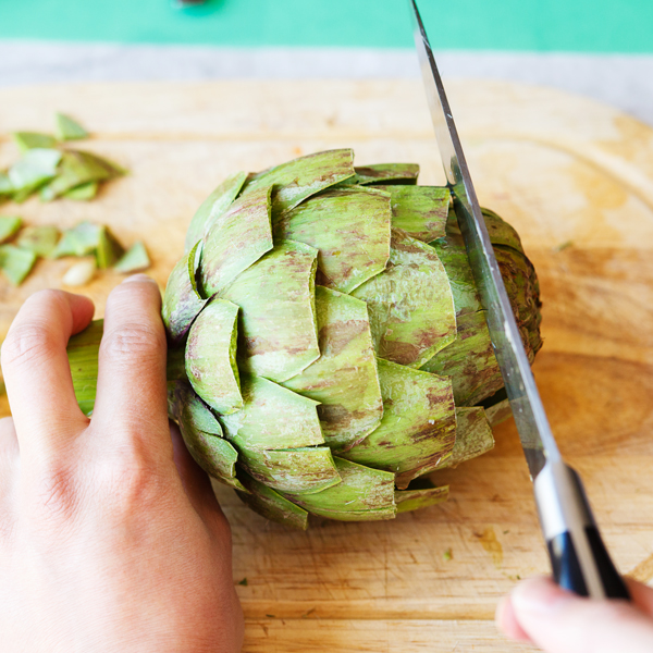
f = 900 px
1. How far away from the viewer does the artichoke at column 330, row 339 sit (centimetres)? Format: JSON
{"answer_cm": 26.3}
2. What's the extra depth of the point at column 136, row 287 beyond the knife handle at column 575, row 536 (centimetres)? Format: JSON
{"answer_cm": 9.5}
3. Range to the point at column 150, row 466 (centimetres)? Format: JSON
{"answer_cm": 26.9}
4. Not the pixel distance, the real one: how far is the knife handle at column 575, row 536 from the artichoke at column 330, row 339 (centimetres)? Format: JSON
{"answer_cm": 8.9}
